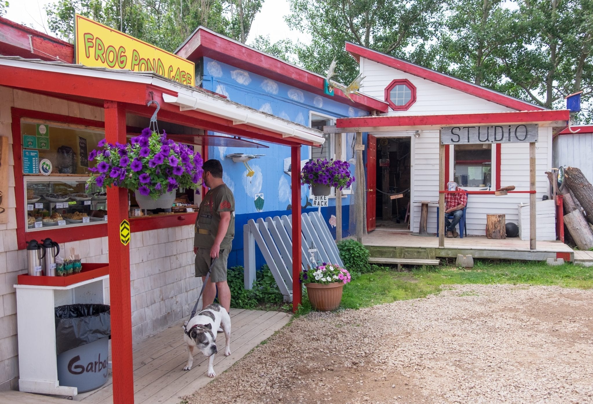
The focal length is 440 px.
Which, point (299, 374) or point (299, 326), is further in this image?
point (299, 326)

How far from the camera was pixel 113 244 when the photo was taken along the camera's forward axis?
2688 mm

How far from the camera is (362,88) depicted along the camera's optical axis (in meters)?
11.3

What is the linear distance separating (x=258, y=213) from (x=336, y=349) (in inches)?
114

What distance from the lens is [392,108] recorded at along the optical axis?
35.6ft

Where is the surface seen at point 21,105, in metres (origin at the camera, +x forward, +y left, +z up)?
(3.42, 2.13, 0.75)

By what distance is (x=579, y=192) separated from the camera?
987cm

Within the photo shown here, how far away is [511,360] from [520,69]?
1736 cm

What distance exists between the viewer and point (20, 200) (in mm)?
3385

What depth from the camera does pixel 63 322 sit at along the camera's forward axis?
127 inches

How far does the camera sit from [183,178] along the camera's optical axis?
269 centimetres

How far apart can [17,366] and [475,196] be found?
915 cm

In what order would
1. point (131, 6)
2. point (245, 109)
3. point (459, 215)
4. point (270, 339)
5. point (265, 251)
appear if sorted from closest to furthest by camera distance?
point (245, 109)
point (270, 339)
point (265, 251)
point (459, 215)
point (131, 6)

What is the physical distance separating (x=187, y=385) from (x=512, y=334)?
11.1ft

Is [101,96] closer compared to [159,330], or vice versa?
[101,96]

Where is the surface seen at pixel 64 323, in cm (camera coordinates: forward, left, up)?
(323, 170, -89)

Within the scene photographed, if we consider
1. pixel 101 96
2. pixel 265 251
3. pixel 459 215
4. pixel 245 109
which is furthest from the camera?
pixel 459 215

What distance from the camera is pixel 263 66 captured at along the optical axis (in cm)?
638

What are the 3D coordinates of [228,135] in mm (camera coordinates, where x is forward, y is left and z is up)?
(6398, 982, 969)

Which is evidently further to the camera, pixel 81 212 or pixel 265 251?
pixel 265 251

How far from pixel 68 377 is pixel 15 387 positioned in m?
0.39

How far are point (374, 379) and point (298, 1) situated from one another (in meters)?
20.9

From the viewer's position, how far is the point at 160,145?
8.45ft
